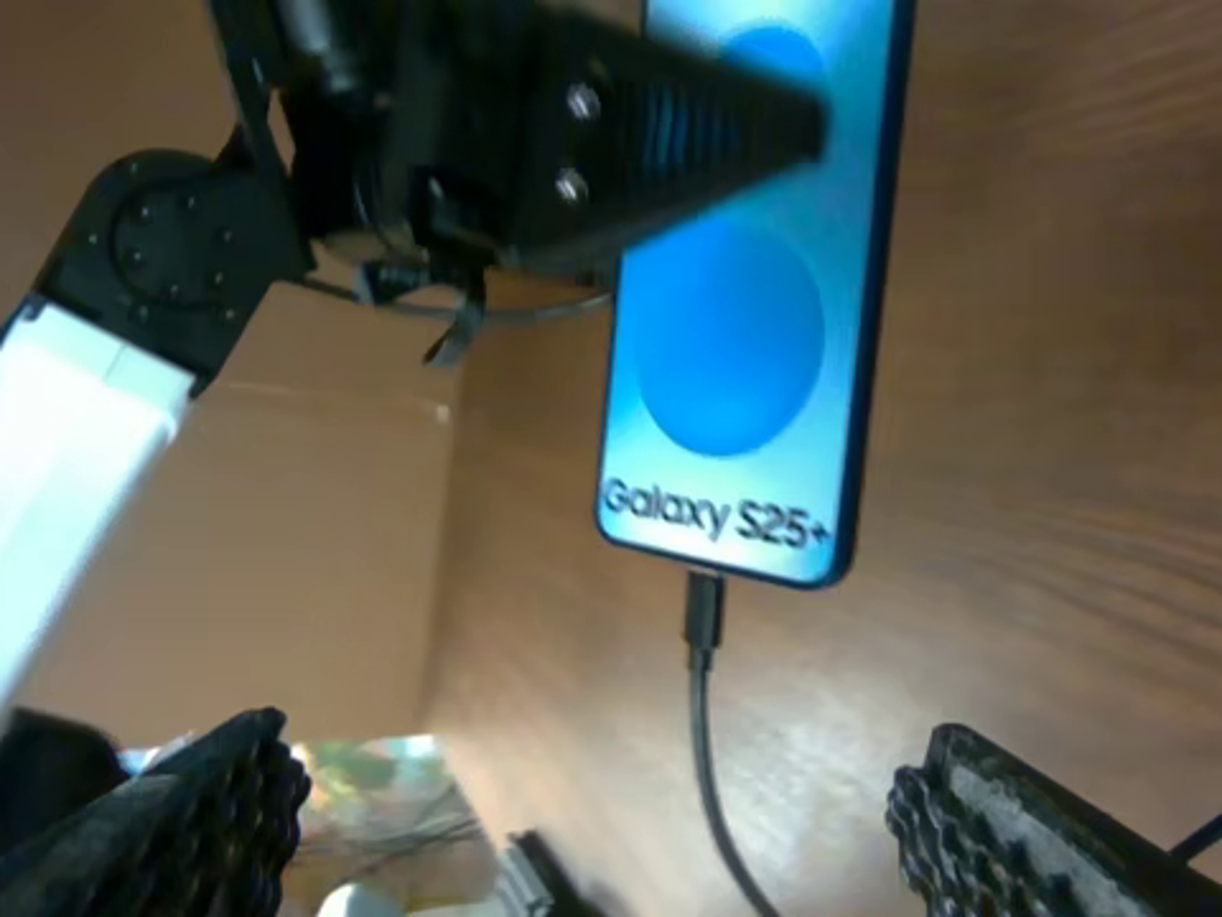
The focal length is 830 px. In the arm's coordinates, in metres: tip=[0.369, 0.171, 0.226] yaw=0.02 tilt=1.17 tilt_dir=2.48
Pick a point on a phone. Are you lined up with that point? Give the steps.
Phone: pixel (749, 291)
Where the gripper would land if lowered vertically: right of the image
Error right in the image ≈ -0.061 m
Error up in the image ≈ 0.092 m
Image right, in the arm's axes = (cos(yaw), sin(yaw)) = (cos(0.02), sin(0.02)) = (1.000, 0.020)
Image up, in the arm's axes = (-sin(yaw), cos(yaw)) = (-0.020, 1.000)
Move = error right · image right + error up · image up = -0.061 · (1.000, 0.020) + 0.092 · (-0.020, 1.000) = (-0.063, 0.091) m
Goal = tip + move = (0.369, 0.171) + (-0.063, 0.091) = (0.306, 0.262) m
Distance to move = √((-0.063)² + 0.091²) = 0.111 m
Lined up (within 0.02 m)? 0.111 ≥ 0.02, so no
